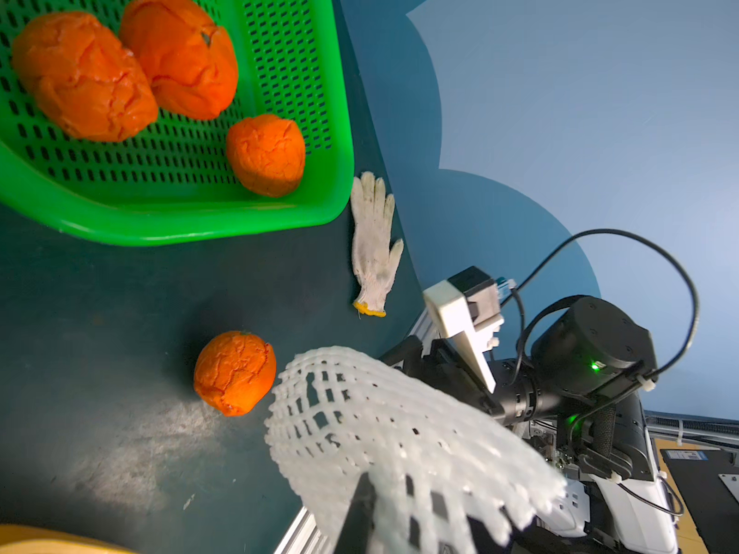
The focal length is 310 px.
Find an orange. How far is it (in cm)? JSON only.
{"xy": [235, 374], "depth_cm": 26.0}
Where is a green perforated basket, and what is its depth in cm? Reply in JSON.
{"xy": [152, 189], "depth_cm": 24.5}
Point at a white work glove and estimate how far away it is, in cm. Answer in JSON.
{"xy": [377, 262], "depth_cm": 49.9}
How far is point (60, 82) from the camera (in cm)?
17.0
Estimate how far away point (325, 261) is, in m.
0.42
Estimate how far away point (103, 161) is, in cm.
21.9
